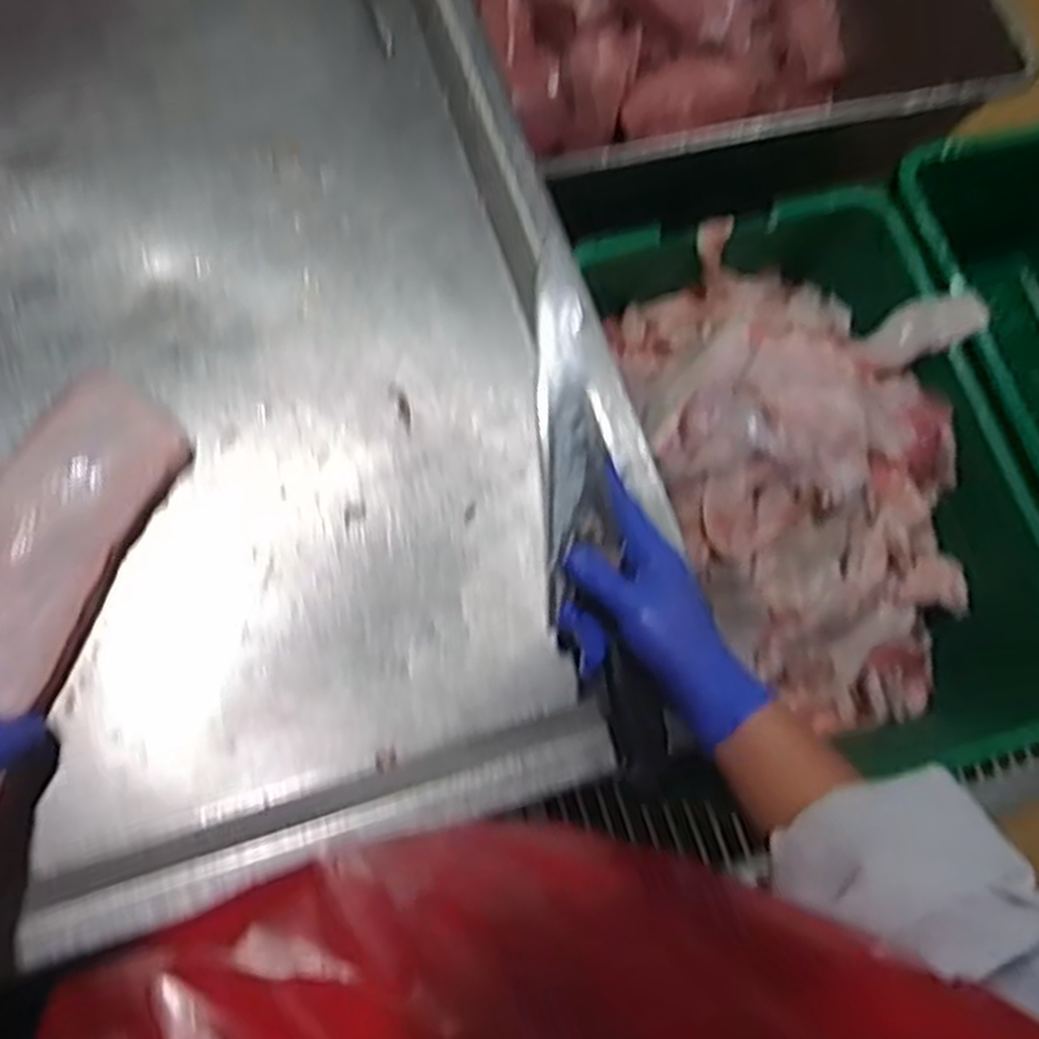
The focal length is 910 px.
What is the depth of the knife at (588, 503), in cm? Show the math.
Edges: (541, 273), (645, 786)
Actual size across the view ≈ 34.0 cm
Size in pixels = √((645 - 541)² + (786 - 273)²) = 523 px
Distance from the camera = focal length · actual size / size in pixels = 910 · 34.0 / 523 = 59.2 cm
